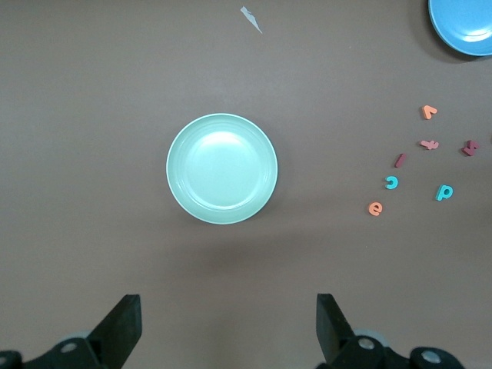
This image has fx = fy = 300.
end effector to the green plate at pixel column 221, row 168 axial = 0.39 metres
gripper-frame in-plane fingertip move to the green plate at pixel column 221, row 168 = 0.04 metres left and 0.06 metres up
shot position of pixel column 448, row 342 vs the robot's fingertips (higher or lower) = lower
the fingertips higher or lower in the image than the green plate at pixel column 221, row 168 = lower
